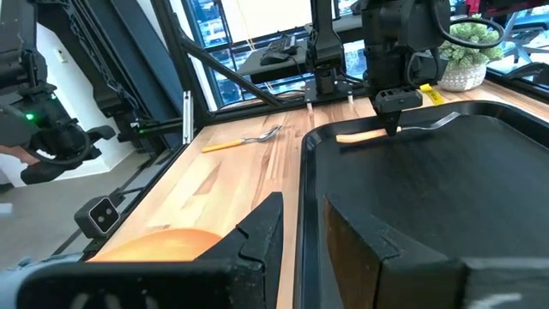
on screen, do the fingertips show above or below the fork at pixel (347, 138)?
below
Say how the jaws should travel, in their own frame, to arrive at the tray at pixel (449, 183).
209 mm to the right, 105 mm down and 229 mm forward
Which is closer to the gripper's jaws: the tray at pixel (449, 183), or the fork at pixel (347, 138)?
the tray
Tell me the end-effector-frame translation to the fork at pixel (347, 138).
113 mm to the right, 95 mm down and 394 mm forward
